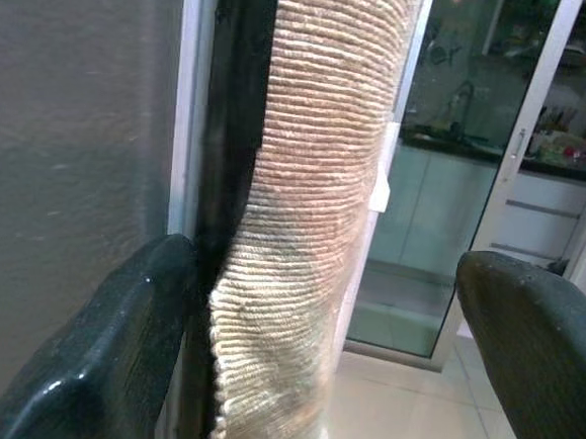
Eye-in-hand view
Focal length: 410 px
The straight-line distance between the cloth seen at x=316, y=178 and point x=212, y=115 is 2.6 cm.
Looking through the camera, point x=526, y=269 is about 7.9 cm away.
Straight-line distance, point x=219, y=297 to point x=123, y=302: 2.6 cm.
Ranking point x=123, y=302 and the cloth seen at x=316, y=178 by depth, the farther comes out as the cloth seen at x=316, y=178.
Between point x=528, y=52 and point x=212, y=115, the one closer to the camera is point x=212, y=115.
